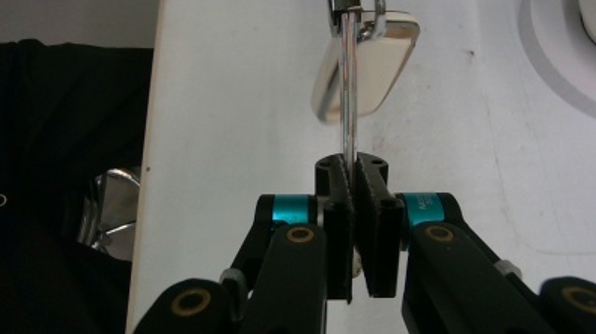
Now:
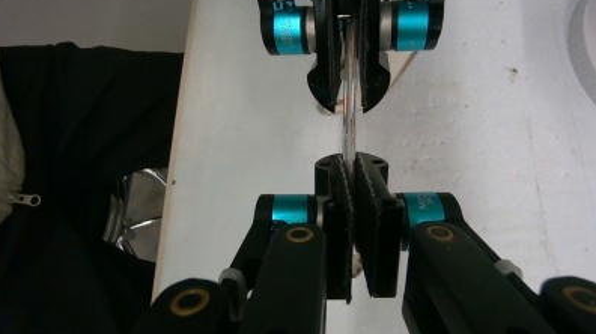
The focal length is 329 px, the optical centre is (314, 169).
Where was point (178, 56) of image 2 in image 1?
[148, 50]
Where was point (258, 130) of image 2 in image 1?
[230, 115]
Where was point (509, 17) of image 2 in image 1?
[465, 3]
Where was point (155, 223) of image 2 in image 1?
[131, 227]
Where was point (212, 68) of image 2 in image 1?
[183, 57]
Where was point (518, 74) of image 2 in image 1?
[475, 56]
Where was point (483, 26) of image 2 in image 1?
[442, 12]
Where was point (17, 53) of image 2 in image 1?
out of view
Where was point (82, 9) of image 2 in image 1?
[43, 11]
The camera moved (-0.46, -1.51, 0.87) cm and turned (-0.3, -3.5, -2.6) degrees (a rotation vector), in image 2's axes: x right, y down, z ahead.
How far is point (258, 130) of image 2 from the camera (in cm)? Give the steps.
Match in image 1: (230, 115)
Lens distortion: small
Corrected for the turn = (230, 115) rotated by (0.3, 3.5, 2.6) degrees = (254, 111)
Shift in y = 111 - 130 = -19 px
Pixels from centre = 111 - 169 = -58 px
Depth = (focal length * move down - pixels from centre * move ahead) / shift = (329 * (-1.51) - (-58) * 0.87) / (-19) = (-496.79 - (-50.46)) / (-19) = -446.33 / (-19) = 23.5 cm
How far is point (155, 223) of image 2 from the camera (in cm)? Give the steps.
Match in image 1: (131, 227)
Lens distortion: small
Corrected for the turn = (131, 227) rotated by (0.3, 3.5, 2.6) degrees = (154, 216)
Shift in y = 216 - 223 = -7 px, too small to triangulate
Depth by eye: about 81.4 cm
